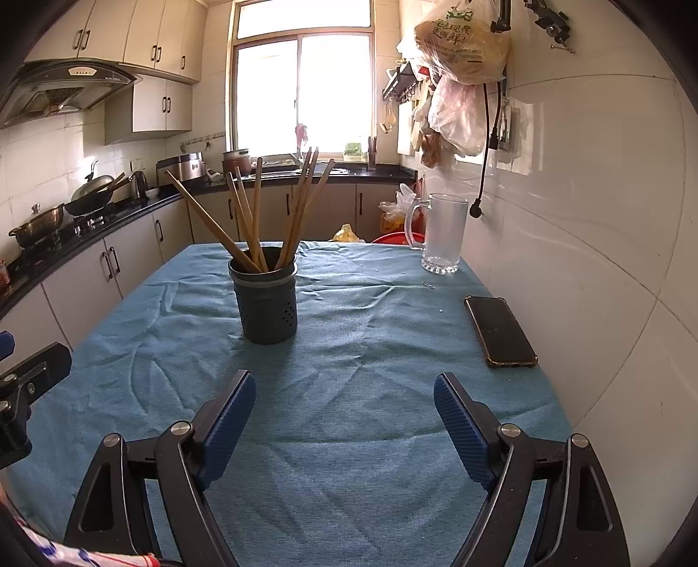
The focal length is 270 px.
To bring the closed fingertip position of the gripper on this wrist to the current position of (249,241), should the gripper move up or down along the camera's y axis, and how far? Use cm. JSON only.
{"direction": "up", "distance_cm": 11.2}

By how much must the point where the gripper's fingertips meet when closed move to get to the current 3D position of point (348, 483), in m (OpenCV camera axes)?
(0.003, 0.110, 0.052)

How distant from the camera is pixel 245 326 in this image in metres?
0.32

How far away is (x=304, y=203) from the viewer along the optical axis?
0.28 m

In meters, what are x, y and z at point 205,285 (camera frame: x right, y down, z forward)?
(-0.259, -0.030, 0.451)

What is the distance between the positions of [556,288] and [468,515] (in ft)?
1.38

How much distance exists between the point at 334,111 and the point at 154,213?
1476 millimetres

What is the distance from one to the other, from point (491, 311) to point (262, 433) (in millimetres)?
365

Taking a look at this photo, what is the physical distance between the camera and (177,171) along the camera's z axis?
1302 mm

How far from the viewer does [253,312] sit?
30.0cm

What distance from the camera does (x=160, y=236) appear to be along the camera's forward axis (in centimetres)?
122.1

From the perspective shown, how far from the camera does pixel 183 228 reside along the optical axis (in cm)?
144.0

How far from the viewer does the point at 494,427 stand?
73 mm

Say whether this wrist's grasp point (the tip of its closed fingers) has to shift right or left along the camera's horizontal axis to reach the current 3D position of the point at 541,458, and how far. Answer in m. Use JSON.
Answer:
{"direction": "right", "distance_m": 0.061}

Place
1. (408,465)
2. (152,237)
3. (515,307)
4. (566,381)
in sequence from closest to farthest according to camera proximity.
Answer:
(408,465), (566,381), (515,307), (152,237)

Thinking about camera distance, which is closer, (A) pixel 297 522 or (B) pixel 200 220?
(A) pixel 297 522

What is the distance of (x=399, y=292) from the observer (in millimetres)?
440

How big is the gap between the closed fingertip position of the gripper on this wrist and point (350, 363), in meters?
0.18

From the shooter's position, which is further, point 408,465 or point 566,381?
point 566,381

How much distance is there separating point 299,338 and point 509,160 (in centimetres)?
61.0

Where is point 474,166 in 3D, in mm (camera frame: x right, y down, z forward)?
(396, -408, 668)

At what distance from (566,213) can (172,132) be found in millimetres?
2374

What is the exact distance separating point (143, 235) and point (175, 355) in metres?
1.19

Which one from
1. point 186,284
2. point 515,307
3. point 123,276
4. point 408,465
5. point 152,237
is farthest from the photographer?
point 152,237

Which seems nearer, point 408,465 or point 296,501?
point 296,501

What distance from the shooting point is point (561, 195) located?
1.097ft

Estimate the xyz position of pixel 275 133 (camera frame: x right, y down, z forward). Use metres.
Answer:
(-0.547, -1.335, 1.782)
